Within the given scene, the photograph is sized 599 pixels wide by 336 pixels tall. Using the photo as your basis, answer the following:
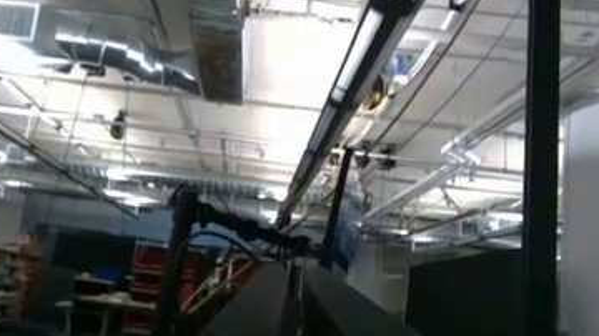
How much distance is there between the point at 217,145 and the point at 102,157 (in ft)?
3.400

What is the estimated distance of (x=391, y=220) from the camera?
14.867ft

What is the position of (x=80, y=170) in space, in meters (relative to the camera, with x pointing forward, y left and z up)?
(4.576, 1.932, -0.020)

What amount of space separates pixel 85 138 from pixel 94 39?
1710mm

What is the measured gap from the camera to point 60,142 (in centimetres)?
459.4

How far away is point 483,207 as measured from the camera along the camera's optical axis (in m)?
4.558

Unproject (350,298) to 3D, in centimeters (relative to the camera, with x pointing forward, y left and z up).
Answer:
(8.7, -0.8, -2.1)

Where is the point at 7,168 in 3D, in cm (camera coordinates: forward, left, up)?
(443.8, 253.8, -0.3)

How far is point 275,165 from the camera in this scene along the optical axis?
4.843 m

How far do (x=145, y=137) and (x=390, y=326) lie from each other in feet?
15.888

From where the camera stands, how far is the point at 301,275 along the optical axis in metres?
0.103

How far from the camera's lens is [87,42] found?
3121 mm

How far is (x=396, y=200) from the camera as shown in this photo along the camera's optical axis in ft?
14.837

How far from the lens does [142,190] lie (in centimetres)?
468.4

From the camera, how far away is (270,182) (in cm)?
486.7
